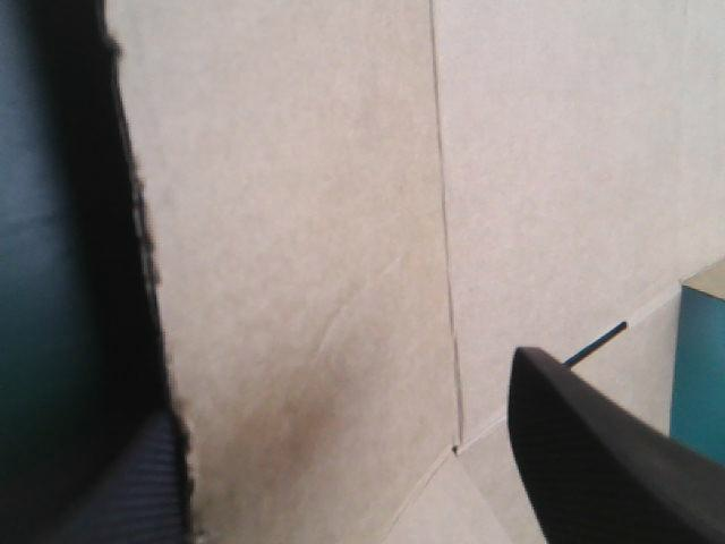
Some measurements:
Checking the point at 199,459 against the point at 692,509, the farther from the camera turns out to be the point at 199,459.
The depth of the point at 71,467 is 75 mm.
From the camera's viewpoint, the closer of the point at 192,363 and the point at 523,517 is the point at 192,363.
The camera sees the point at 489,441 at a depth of 213 mm.
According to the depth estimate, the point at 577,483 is 89 mm from the camera.
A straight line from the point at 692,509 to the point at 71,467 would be 77 mm long.
